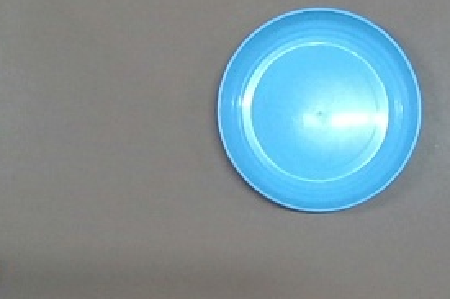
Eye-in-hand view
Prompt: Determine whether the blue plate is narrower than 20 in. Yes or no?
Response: Yes.

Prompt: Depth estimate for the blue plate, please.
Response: 25.0 in.

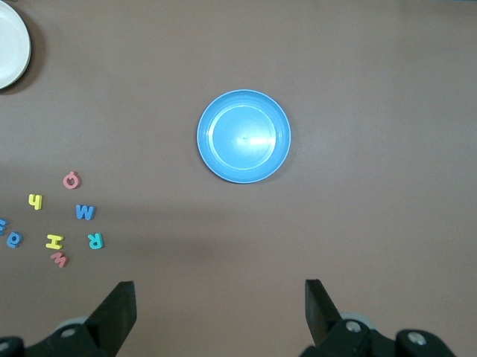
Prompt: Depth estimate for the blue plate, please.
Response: 24.8 in.

